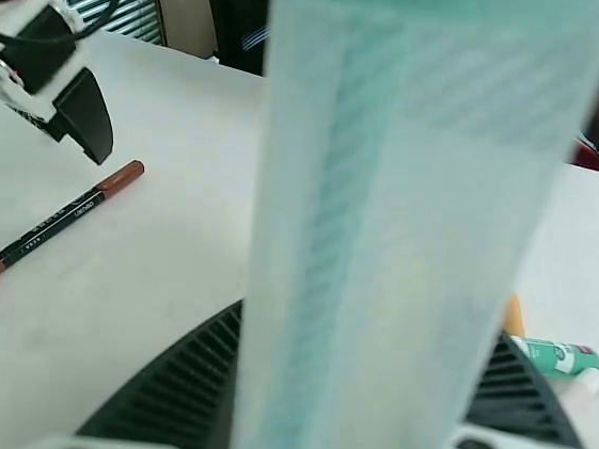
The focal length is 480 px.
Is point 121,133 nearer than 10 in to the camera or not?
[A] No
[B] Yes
A
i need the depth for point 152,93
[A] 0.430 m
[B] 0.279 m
A
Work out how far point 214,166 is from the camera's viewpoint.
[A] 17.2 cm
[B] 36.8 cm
B
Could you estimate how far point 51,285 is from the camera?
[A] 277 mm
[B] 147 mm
A
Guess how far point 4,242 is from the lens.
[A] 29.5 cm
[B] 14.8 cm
A
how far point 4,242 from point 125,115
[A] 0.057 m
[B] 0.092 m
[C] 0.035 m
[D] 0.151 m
D
